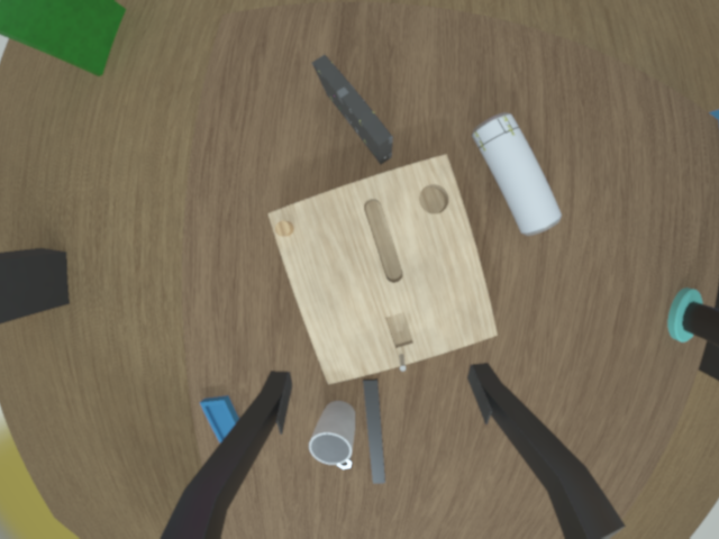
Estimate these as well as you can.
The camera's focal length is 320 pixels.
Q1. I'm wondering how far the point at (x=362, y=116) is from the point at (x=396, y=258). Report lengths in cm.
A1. 16.2 cm

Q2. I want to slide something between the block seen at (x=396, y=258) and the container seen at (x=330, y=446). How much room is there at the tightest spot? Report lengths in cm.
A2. 4.0 cm

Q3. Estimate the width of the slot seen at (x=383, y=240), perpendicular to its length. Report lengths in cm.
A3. 1.9 cm

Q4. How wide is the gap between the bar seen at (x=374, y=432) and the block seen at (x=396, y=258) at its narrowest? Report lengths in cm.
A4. 2.0 cm

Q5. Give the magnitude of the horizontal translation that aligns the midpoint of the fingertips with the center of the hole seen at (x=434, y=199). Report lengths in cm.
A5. 12.0 cm

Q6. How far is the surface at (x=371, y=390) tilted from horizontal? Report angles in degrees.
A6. 1 deg

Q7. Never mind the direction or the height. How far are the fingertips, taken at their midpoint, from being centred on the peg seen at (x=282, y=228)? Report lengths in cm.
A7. 13.2 cm

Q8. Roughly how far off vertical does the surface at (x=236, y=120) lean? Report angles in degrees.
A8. 90 deg

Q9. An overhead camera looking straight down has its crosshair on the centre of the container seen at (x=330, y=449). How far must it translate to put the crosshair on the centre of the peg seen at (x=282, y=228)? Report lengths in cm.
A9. 24.9 cm

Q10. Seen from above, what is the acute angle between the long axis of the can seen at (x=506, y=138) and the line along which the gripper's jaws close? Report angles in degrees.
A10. 63 deg

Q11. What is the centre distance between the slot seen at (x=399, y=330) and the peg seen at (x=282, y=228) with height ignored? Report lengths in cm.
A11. 16.5 cm

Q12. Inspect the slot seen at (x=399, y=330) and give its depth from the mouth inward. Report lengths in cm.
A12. 1.1 cm

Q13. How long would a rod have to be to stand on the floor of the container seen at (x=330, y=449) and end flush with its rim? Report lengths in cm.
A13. 7.6 cm

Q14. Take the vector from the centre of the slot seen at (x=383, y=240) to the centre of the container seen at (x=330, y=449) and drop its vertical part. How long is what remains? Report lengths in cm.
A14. 23.7 cm

